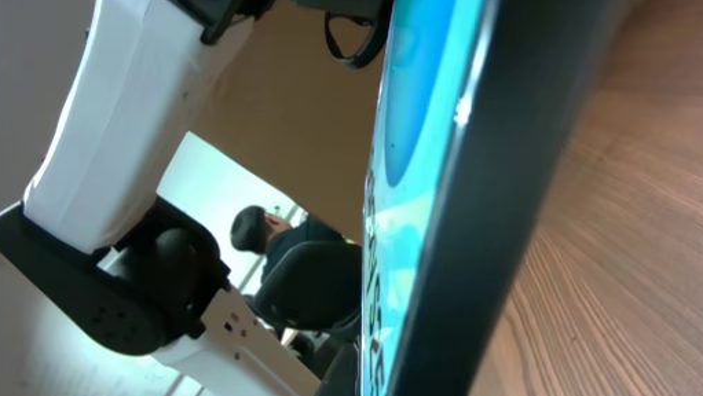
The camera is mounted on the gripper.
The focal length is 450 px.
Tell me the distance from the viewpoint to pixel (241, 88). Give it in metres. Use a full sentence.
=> In camera coordinates, pixel (241, 88) has a depth of 0.873 metres.
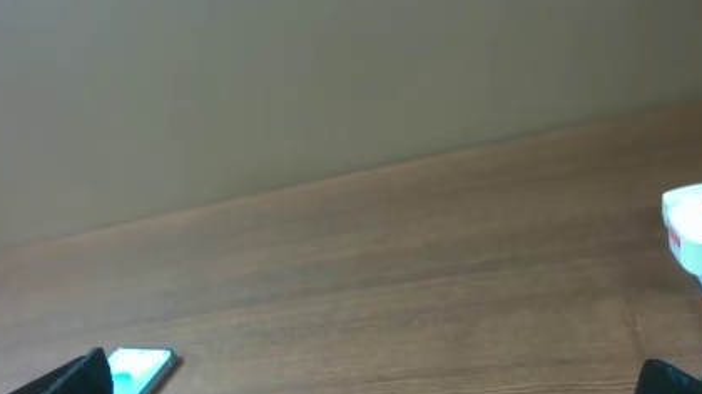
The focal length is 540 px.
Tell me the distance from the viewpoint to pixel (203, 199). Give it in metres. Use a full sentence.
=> In camera coordinates, pixel (203, 199) has a depth of 0.707 metres.
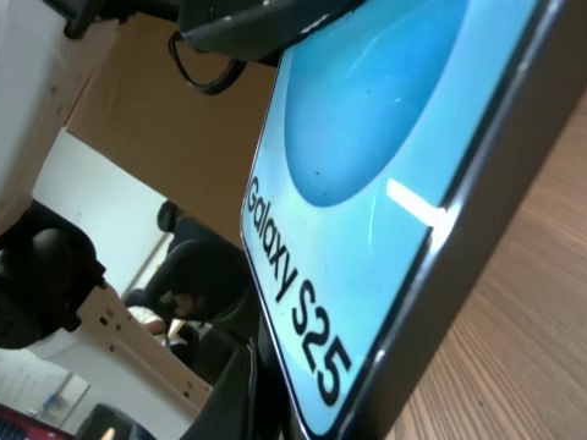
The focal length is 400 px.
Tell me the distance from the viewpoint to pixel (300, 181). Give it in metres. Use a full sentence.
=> In camera coordinates, pixel (300, 181) has a depth of 0.067 metres.
